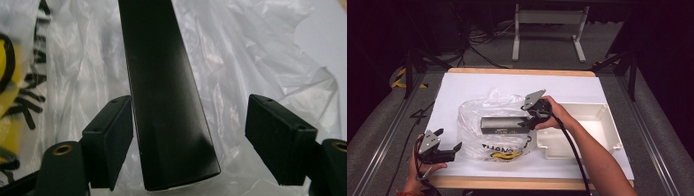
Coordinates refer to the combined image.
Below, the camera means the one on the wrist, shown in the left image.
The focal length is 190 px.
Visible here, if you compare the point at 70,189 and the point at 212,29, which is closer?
the point at 70,189

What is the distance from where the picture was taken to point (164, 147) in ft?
0.405

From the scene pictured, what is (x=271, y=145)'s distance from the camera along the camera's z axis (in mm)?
79

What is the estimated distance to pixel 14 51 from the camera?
15.7 cm

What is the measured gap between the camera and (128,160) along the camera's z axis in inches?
6.45

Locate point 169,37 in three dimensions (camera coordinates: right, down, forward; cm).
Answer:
(-0.3, -5.0, 15.6)

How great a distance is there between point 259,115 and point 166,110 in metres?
0.064

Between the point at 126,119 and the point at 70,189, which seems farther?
the point at 126,119

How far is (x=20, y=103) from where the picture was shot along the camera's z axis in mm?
144

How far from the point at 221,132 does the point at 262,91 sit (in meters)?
0.064

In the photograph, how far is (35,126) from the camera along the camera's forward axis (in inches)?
5.68

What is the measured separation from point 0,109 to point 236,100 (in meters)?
0.196

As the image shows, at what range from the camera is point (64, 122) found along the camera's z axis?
0.156 metres

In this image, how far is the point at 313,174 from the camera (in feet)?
0.218

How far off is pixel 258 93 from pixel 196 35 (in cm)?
9.5

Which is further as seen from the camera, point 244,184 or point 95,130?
point 244,184

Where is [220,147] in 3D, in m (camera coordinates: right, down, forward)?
(0.044, 0.047, 0.181)
